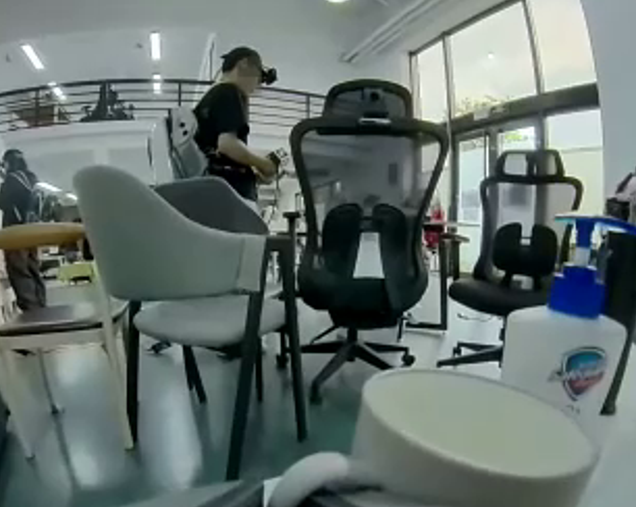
the spot at pixel <254, 227> camera distance (meters) ... 0.989
farther one between the spot at pixel <217, 206> and the spot at pixel <425, 75> ... spot at pixel <425, 75>
camera-to-spot at pixel <40, 104> distance (meters) ... 4.379
the spot at pixel <229, 217> depth (meters) ... 0.945
camera range to the spot at pixel <98, 424> (meters) ... 0.826
viewer distance to the spot at pixel <445, 316> (meters) ... 2.170
